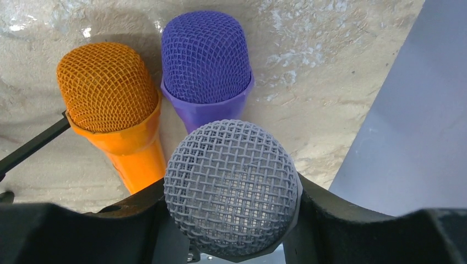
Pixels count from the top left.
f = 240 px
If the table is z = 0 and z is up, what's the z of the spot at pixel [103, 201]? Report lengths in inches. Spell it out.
zero inches
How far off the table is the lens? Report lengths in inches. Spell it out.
six inches
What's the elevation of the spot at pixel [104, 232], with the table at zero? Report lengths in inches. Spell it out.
five inches
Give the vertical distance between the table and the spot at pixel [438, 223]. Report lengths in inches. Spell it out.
five inches
